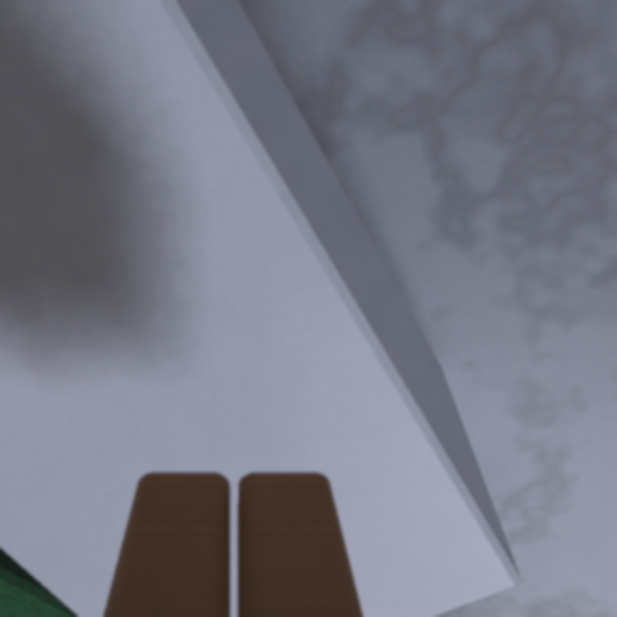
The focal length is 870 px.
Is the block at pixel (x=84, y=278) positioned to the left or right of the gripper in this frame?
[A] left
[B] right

[A] left

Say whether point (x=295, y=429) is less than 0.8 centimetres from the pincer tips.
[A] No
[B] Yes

[A] No

